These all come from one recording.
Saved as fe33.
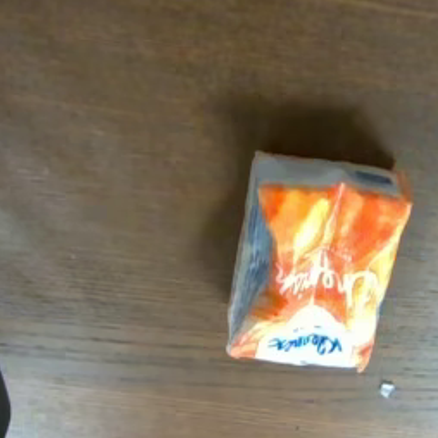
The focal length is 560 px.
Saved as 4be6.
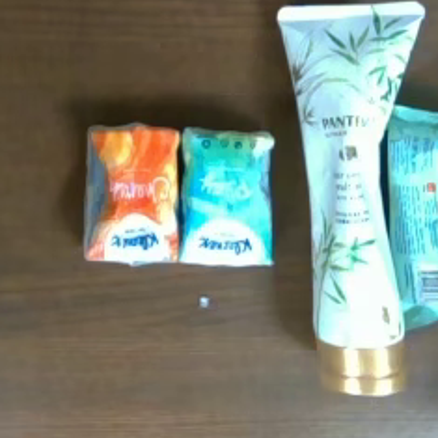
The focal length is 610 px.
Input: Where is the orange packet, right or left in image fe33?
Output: right
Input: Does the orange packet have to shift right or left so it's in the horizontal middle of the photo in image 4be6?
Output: right
